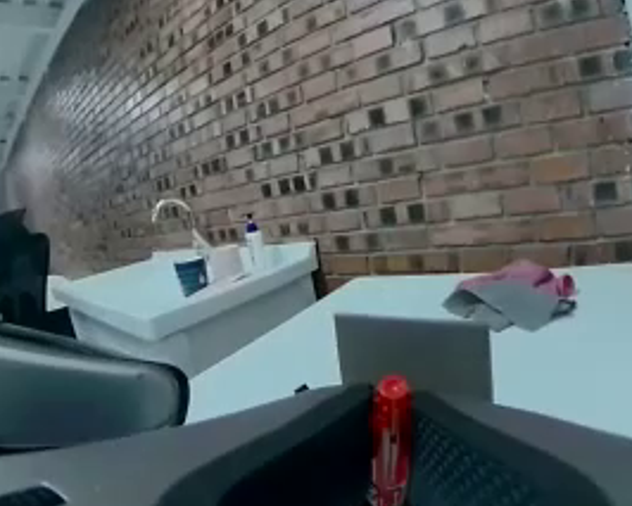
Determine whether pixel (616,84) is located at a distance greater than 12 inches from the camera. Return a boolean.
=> true
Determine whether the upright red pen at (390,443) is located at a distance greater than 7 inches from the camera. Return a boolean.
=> false
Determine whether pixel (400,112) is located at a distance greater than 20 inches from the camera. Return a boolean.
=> true
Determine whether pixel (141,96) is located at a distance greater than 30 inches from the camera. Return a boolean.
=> true
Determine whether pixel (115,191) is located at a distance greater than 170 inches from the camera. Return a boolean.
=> false
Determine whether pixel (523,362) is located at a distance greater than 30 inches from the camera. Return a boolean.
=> false
